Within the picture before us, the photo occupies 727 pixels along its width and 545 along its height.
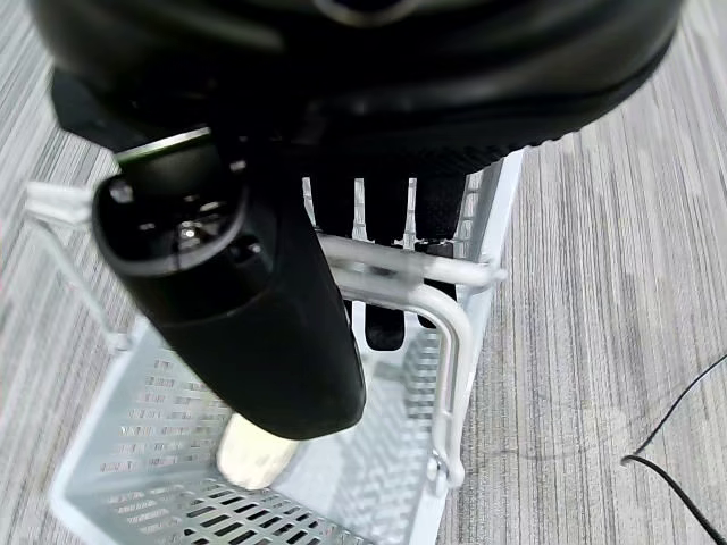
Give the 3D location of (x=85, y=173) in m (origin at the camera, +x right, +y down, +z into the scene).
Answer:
(-0.563, -0.225, 0.695)

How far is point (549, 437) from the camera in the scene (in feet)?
1.974

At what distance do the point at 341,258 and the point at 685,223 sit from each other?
1006 millimetres

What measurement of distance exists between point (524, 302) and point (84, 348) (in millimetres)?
810

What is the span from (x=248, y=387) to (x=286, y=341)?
15 mm

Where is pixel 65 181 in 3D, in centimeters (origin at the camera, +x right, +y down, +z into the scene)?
(-59.9, -20.6, 68.7)

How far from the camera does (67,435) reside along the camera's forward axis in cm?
55.1

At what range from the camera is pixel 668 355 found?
2.205 ft

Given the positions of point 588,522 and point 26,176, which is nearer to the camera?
point 588,522

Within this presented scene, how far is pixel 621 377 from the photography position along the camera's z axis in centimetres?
65.0

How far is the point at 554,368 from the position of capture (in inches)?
25.23

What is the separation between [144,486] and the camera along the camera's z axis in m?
0.333

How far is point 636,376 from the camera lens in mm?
653

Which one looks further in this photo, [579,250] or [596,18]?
[579,250]

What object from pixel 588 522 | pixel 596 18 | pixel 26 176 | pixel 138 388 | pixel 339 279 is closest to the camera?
pixel 596 18

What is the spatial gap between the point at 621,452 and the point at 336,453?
51.3 cm

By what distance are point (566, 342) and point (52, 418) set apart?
35.97 inches

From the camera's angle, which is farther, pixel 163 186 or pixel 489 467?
pixel 489 467

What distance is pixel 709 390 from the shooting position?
658 mm

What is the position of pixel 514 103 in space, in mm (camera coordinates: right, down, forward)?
(22, -26, 50)

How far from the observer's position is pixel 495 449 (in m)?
0.585

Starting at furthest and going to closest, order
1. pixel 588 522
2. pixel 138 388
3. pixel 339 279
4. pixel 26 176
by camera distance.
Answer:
pixel 26 176
pixel 588 522
pixel 138 388
pixel 339 279

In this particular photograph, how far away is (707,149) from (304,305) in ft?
4.000
